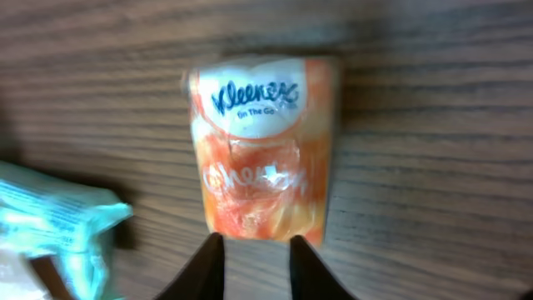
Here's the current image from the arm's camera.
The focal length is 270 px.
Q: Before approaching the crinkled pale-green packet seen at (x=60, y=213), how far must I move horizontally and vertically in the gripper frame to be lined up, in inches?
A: Left by 4.4 inches / down by 0.8 inches.
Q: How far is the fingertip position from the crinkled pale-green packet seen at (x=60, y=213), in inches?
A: About 4.8 inches.
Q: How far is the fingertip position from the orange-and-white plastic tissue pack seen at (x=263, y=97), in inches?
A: About 2.0 inches.
